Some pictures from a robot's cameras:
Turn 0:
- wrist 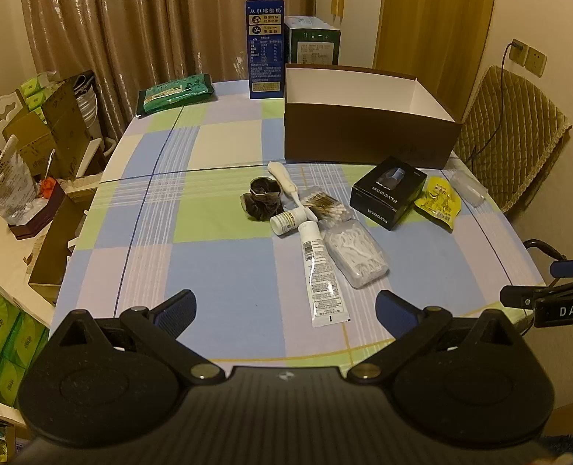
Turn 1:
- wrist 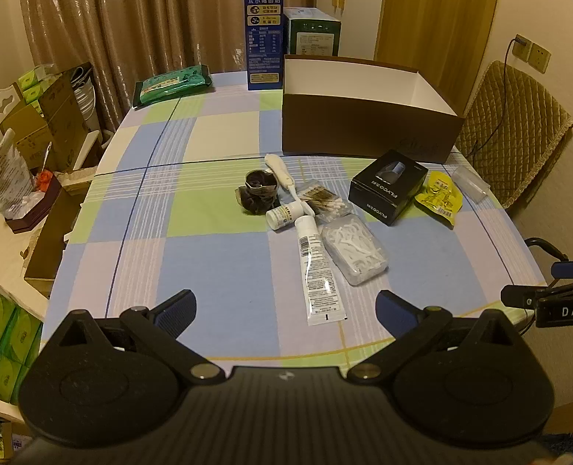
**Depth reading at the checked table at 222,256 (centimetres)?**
35

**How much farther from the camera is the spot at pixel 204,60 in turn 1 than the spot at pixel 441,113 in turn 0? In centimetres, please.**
83

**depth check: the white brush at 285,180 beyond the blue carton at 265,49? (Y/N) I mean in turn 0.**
N.

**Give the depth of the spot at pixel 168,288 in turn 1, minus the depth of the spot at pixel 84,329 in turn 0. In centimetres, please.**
25

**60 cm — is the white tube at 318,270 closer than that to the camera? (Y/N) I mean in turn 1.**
Y.

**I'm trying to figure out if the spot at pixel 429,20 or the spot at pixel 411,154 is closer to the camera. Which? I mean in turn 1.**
spot at pixel 411,154

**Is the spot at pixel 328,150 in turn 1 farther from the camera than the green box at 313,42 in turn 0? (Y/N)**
N.

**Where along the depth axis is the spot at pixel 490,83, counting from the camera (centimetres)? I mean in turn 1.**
70

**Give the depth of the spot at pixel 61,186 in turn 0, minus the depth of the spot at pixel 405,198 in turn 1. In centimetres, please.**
50

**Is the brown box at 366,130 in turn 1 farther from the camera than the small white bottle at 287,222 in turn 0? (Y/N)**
Y.

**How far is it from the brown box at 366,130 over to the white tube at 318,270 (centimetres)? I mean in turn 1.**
27

